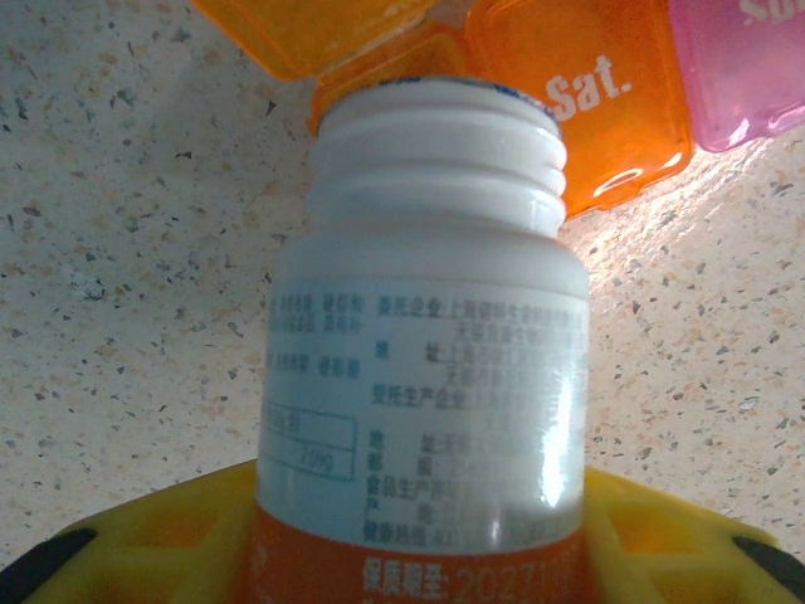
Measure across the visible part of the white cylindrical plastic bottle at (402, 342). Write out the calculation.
Physical span ≈ 4.5 cm
Edges: (269, 338), (586, 349)
Apparent span = sqrt((586 - 269)^2 + (349 - 338)^2) = 317 px
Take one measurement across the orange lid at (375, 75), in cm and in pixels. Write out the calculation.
Physical span ≈ 2.7 cm
Edges: (313, 98), (465, 42)
Apparent span = sqrt((465 - 313)^2 + (98 - 42)^2) = 162 px
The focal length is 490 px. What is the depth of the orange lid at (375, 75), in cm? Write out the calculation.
Depth = focal length * physical span / apparent span = 490 * 2.7 / 162 = 8.2 cm
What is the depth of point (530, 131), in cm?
6.7
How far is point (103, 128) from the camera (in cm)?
10.2
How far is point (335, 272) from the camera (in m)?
0.062
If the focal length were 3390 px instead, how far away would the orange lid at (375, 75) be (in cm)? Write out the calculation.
Depth = focal length * physical span / apparent span = 3390 * 2.7 / 162 = 56.5 cm
